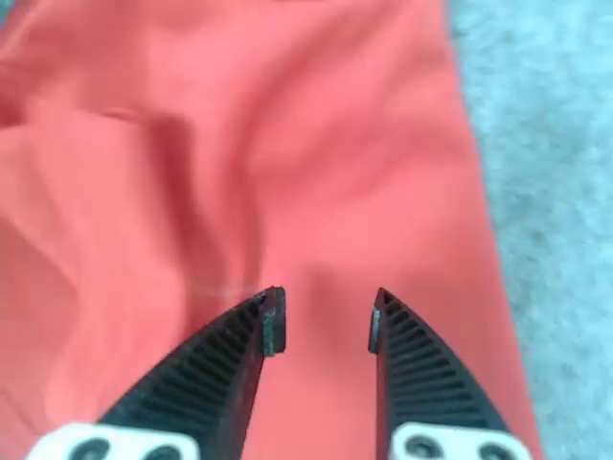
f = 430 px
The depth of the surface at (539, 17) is 5.5 inches.
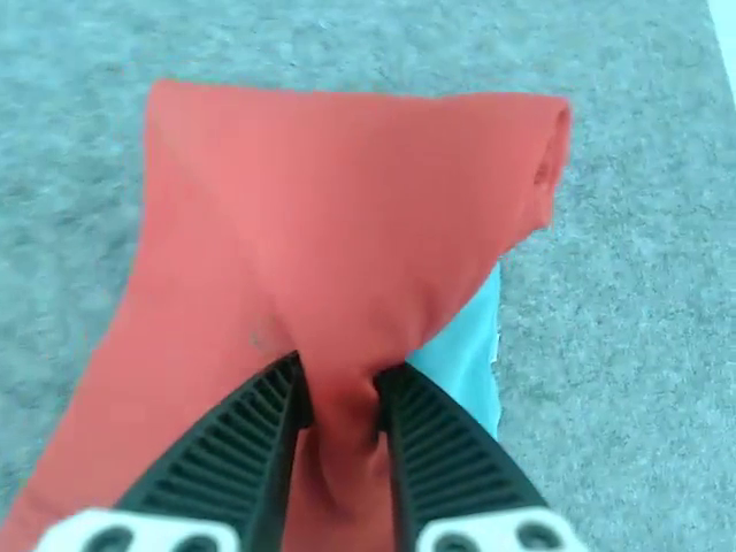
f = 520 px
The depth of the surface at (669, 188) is 13.0 inches.
